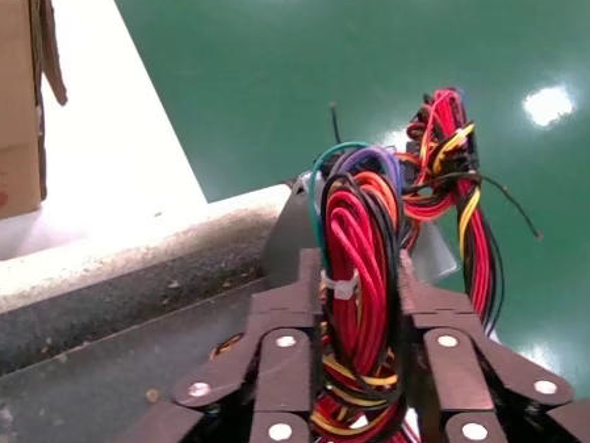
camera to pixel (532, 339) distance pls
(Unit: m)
1.44 m
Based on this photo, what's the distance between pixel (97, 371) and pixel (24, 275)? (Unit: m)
0.10 m
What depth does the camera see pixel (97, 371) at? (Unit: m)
0.38 m
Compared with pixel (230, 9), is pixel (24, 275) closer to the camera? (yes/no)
yes
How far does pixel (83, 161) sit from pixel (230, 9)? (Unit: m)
1.26 m
